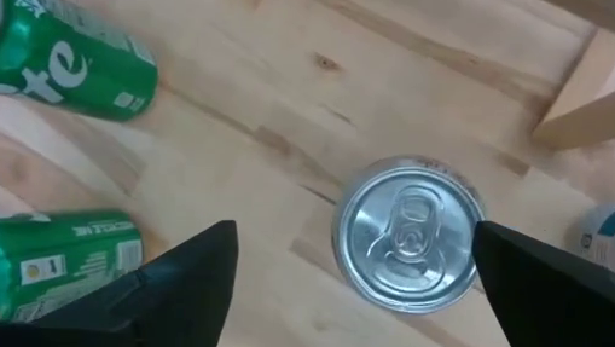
<question>Can you tell how far the spot at pixel [366, 6] is from the camera in millimeters? Number only.</question>
<answer>275</answer>
<question>Tell me: the spot at pixel [276, 0] or the upright silver-topped can @ [410, 237], which is nearer the camera?</question>
<answer>upright silver-topped can @ [410, 237]</answer>
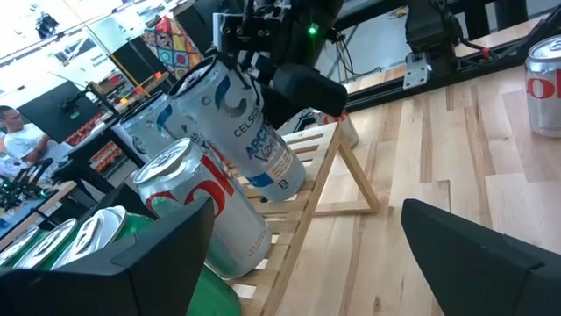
<question>Can you tell how far the tall white canned beverage @ [241, 123] is from the camera in millimeters? Number only.</question>
<answer>243</answer>
<question>Tell me: the spot at pixel [271, 249] or the spot at pixel [418, 52], which is nearer the camera?</question>
<answer>spot at pixel [271, 249]</answer>
